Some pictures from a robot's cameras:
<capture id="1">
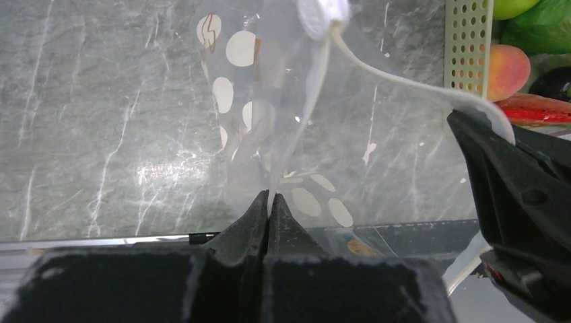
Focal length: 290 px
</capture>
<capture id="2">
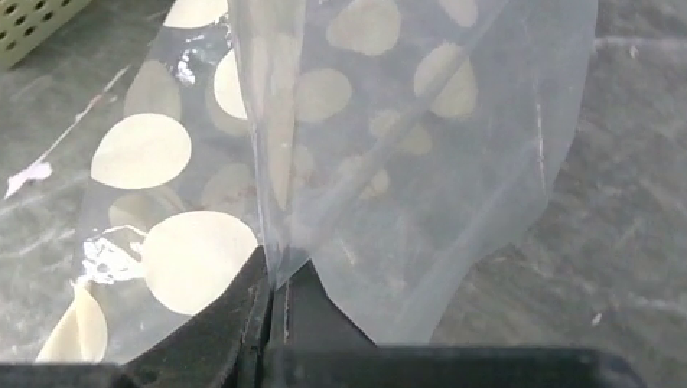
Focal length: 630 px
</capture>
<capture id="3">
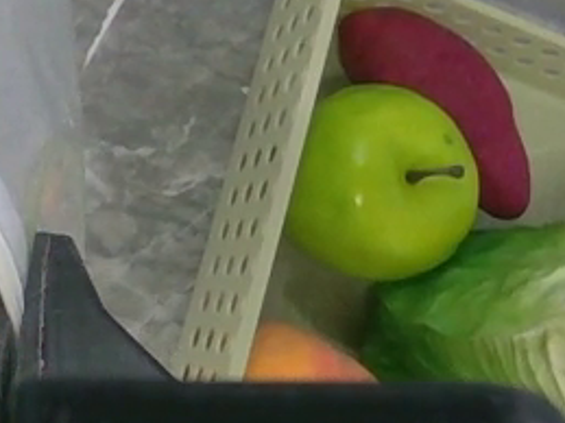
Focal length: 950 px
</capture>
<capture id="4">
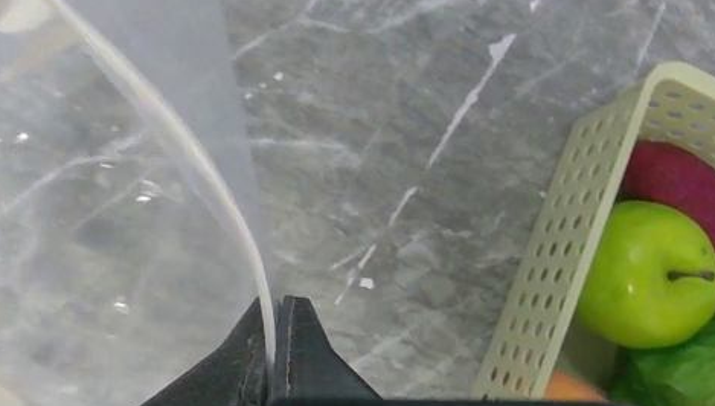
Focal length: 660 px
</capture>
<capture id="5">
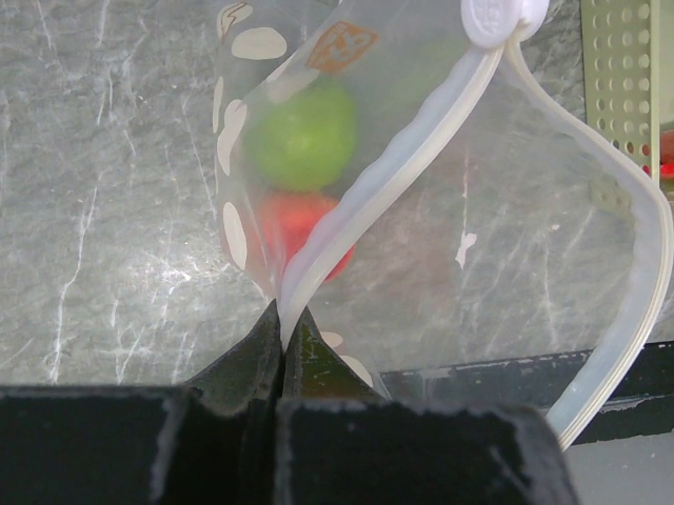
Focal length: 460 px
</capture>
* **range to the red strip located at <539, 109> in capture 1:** 37 centimetres
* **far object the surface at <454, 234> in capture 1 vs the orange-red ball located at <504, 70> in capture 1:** The surface at <454, 234> in capture 1
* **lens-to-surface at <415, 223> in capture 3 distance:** 38 centimetres
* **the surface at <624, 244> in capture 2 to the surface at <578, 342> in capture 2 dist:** 7 centimetres
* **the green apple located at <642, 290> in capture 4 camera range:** 34 centimetres
